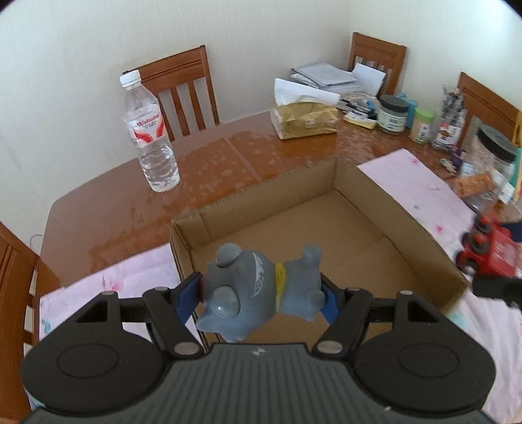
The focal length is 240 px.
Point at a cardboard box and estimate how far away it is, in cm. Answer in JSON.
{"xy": [376, 248], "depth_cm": 28.1}
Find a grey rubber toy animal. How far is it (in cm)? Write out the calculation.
Pixel: (245, 289)
Edges: (200, 292), (324, 294)
Apparent size = sqrt((324 - 200)**2 + (294 - 292)**2) = 124 px
Physical size ~ 6.4 cm
Depth = focal length * physical size / apparent size = 240 * 6.4 / 124 = 12.4 cm
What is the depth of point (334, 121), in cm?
47.0
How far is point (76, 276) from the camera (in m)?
0.312
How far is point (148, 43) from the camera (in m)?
0.774
